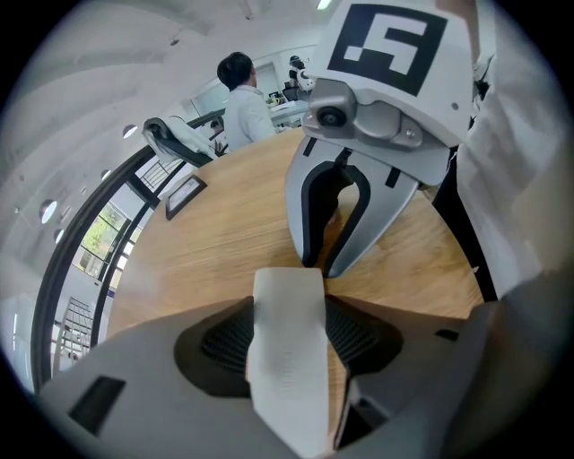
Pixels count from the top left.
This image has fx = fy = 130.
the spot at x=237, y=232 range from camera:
20.8 cm.
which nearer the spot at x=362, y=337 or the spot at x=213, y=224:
The spot at x=362, y=337.
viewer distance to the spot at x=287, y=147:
35.0 cm.
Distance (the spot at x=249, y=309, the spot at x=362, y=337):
7.4 cm.
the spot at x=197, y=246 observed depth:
21.7 cm.
